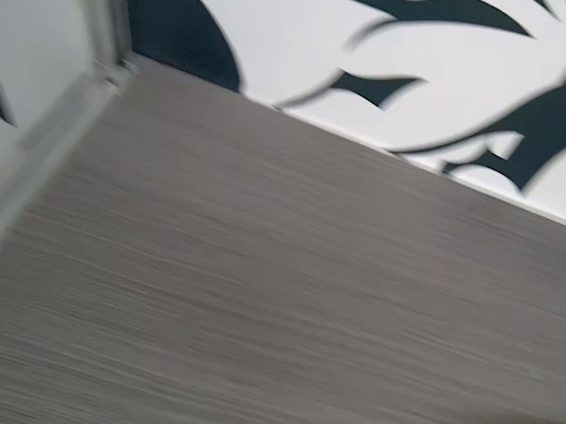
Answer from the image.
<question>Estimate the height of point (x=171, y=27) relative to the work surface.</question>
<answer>44 millimetres</answer>
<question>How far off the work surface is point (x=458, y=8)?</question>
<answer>167 millimetres</answer>
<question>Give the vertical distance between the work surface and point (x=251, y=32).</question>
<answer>71 millimetres</answer>
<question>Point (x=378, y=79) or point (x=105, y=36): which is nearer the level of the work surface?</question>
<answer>Point (x=105, y=36)</answer>
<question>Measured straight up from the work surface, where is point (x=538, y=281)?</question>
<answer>0 millimetres</answer>
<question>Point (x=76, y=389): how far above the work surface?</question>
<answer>0 millimetres</answer>
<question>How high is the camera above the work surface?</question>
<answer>318 millimetres</answer>
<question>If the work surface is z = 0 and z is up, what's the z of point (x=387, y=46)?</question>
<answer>111 millimetres</answer>
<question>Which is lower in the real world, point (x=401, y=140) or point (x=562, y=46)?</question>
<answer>Point (x=401, y=140)</answer>
